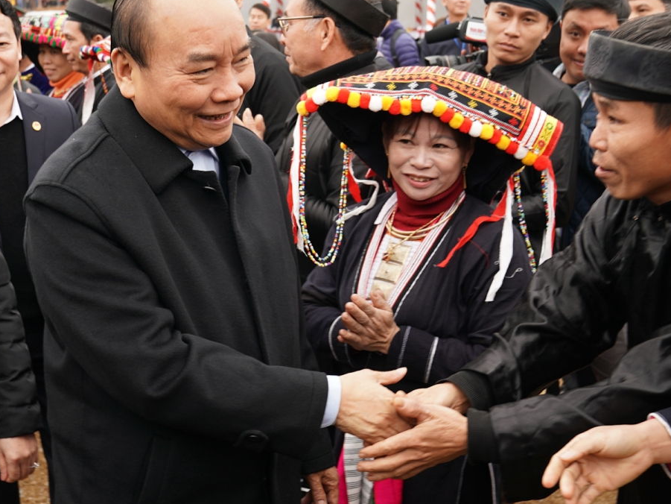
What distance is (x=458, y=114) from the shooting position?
98.4 inches

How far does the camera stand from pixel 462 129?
2503 mm

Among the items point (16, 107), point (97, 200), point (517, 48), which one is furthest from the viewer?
point (517, 48)

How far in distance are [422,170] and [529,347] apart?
0.67 m

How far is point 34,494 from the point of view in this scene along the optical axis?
4414 millimetres

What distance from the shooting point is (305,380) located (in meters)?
1.93

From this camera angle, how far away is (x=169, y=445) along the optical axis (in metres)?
1.85

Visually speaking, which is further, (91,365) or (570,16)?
(570,16)

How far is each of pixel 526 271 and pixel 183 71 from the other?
1322mm

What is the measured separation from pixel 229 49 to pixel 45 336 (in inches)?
33.7

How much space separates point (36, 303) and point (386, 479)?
179 cm

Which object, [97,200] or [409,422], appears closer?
[97,200]

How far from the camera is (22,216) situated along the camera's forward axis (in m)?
3.35

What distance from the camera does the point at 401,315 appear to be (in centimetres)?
260

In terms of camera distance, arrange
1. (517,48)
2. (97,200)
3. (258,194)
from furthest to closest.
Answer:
(517,48), (258,194), (97,200)

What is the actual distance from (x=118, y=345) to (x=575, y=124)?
2.84 m

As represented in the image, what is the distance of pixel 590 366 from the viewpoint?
3733 mm

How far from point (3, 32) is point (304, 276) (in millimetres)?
1698

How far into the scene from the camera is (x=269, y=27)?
11.3 metres

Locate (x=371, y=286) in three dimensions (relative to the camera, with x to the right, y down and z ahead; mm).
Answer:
(123, 117, 2706)

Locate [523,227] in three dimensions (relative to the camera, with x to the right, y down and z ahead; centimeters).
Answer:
(65, -9, 275)

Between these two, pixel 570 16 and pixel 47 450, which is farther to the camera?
pixel 570 16

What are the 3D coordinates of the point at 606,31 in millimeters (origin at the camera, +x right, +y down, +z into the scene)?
(724, -588, 2143)
